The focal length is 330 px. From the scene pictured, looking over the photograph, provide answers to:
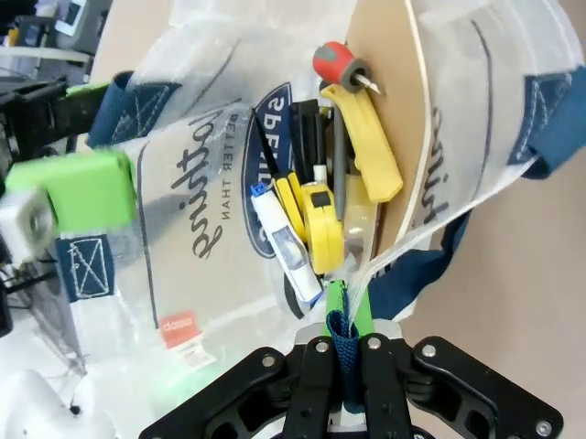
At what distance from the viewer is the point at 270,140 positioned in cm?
29.1

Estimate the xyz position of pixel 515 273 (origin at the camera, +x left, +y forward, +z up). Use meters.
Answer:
(-0.217, 0.266, -0.042)

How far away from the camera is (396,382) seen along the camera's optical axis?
0.081 meters

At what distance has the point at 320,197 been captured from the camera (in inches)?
11.21

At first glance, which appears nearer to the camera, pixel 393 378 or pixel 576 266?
pixel 393 378

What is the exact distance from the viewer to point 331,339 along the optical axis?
10.7 cm

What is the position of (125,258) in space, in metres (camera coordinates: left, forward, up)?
(0.123, 0.233, -0.022)

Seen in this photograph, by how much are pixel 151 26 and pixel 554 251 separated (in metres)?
0.575

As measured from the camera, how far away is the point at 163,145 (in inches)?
8.92

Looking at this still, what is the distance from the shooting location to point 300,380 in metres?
0.088

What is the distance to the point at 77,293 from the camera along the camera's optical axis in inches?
8.00

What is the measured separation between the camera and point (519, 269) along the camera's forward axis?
264 mm

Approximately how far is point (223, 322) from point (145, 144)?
182mm

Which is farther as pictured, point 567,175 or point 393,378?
point 567,175

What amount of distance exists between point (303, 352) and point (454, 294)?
0.251 m

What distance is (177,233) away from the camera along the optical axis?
0.259m

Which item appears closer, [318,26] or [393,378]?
[393,378]

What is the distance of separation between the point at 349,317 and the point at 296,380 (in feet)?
0.110

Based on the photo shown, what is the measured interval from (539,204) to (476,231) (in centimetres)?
7.0

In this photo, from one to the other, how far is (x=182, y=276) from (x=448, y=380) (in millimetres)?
234

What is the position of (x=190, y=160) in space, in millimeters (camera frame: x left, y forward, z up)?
(75, 247, 53)
